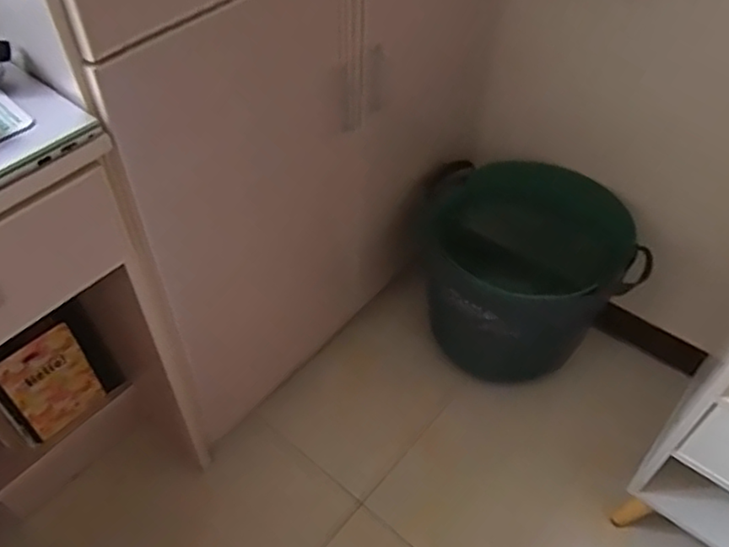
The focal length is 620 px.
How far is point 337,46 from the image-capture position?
0.78 m

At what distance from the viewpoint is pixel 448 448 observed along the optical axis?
1167 mm

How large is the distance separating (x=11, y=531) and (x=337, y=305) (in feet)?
2.28

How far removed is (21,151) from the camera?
51.7 cm

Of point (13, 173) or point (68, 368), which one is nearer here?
point (13, 173)

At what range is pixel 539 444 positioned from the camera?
3.789 feet

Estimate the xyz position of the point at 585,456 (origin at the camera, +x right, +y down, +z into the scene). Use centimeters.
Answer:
(39.0, 32.4, 112.8)

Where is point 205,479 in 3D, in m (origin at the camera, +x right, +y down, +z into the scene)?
(-0.285, 0.368, 1.091)

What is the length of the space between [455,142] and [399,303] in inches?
13.11

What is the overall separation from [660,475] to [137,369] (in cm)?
85.4

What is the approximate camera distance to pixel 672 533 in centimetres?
102.1

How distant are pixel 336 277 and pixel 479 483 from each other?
45.5 centimetres

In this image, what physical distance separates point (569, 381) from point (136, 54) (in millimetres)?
964

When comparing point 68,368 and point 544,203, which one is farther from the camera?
point 544,203

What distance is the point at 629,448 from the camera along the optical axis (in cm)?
110.8

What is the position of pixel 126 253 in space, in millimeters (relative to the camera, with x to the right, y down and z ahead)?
(-268, -22, 679)

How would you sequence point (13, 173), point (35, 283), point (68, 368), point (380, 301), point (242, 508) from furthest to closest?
point (380, 301), point (242, 508), point (68, 368), point (35, 283), point (13, 173)

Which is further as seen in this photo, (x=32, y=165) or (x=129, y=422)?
(x=129, y=422)

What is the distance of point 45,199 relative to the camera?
0.56m

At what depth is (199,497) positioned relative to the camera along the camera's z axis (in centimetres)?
108.6

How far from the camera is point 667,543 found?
1019 mm

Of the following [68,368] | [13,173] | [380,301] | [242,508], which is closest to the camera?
[13,173]

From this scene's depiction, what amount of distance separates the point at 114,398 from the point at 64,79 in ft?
2.13
